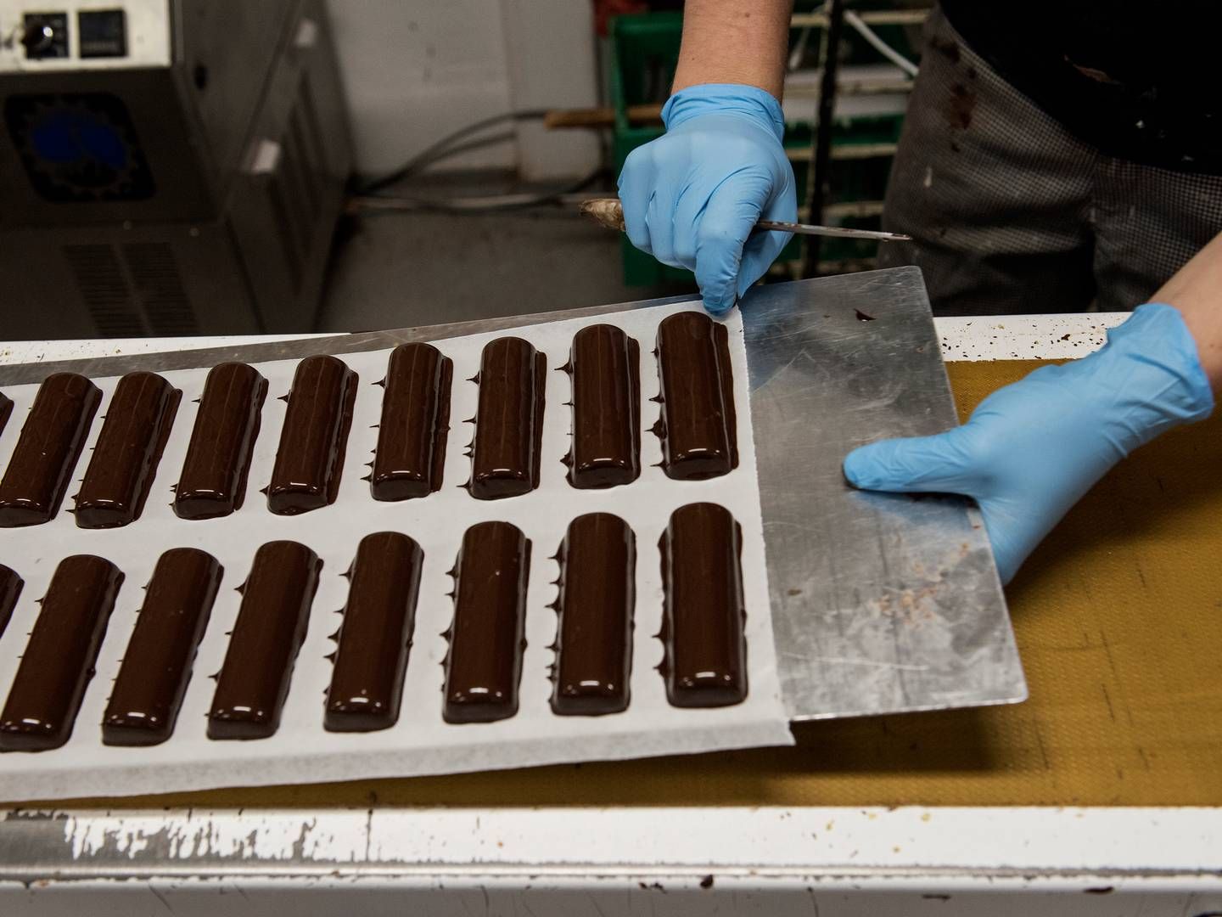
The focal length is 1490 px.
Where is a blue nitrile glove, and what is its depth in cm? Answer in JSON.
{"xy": [1054, 433], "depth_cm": 73.5}
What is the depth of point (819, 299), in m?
0.842
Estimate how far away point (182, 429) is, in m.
0.844
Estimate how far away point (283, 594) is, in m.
0.750
